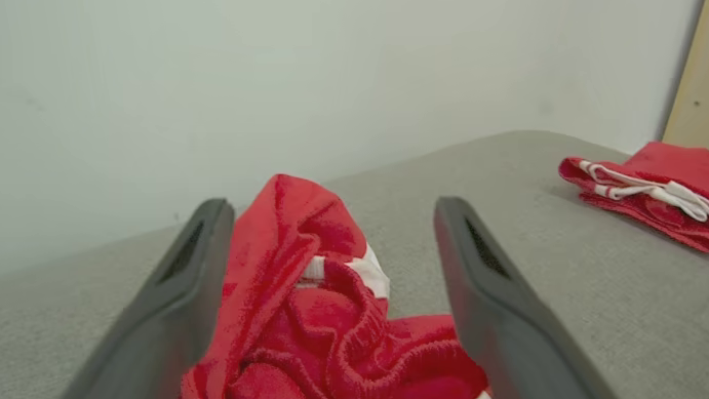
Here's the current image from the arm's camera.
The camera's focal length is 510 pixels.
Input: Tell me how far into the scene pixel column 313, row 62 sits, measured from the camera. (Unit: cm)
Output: Approx. 64.1 cm.
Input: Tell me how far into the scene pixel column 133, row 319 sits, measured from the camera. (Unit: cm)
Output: Approx. 7.3 cm.
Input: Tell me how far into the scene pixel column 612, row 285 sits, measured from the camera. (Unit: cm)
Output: Approx. 36.1 cm.
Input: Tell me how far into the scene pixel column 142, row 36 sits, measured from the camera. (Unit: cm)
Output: Approx. 50.2 cm.
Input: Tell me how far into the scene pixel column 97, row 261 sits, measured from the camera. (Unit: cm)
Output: Approx. 37.7 cm.
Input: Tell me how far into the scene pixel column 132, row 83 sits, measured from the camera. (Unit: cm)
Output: Approx. 51.5 cm.
